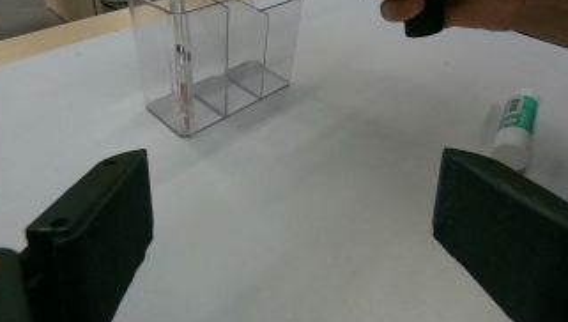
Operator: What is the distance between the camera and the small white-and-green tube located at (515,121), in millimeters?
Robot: The distance from the camera to the small white-and-green tube located at (515,121) is 317mm.
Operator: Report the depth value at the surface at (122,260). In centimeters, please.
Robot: The surface at (122,260) lies at roughly 8cm from the camera.
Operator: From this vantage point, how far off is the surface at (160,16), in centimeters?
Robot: The surface at (160,16) has a depth from the camera of 24cm.
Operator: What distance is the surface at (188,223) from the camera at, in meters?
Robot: The camera is separated from the surface at (188,223) by 0.24m.
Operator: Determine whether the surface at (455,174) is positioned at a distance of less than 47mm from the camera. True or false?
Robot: false
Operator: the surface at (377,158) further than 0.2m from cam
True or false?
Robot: true
